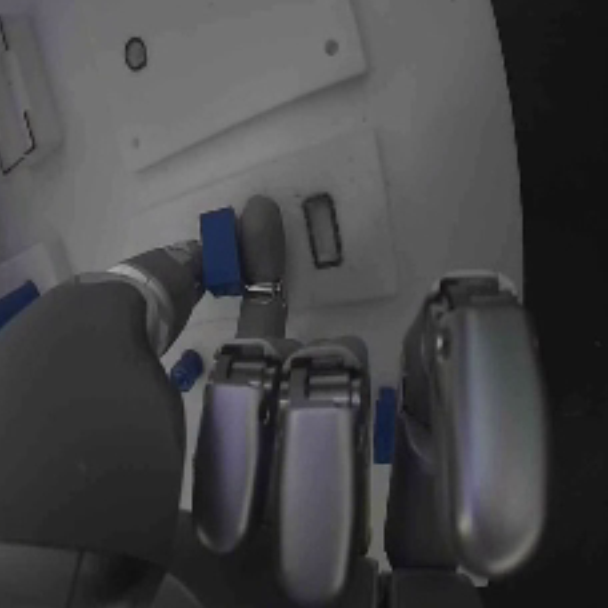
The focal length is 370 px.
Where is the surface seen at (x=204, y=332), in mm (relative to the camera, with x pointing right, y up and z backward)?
(-50, -11, -175)

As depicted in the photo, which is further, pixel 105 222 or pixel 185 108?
pixel 105 222

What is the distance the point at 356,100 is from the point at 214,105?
0.176 ft

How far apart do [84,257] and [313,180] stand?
5.33 inches

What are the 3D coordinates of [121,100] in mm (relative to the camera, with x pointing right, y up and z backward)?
(-76, 74, -135)

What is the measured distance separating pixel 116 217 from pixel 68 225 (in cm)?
3.8

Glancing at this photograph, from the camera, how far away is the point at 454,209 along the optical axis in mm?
134

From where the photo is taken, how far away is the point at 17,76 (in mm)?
128

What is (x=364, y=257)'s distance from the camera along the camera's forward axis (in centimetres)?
13.8

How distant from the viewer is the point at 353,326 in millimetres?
157

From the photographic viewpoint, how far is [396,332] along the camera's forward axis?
6.05 inches

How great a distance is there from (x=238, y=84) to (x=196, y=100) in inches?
0.74

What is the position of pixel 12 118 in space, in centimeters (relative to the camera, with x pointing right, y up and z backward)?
(-14.8, 8.2, -13.6)

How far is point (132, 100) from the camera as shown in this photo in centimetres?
13.4

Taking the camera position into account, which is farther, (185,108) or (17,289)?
(17,289)

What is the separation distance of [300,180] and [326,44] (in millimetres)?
41

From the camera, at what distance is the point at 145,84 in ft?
0.428

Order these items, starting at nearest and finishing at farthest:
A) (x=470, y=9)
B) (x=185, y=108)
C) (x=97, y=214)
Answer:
1. (x=470, y=9)
2. (x=185, y=108)
3. (x=97, y=214)

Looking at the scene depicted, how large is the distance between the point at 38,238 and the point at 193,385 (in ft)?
0.412

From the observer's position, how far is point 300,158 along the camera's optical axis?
5.21 inches

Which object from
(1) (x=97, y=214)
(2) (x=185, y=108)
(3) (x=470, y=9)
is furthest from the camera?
(1) (x=97, y=214)

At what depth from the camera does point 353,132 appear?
0.127m

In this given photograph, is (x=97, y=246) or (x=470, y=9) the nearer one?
(x=470, y=9)
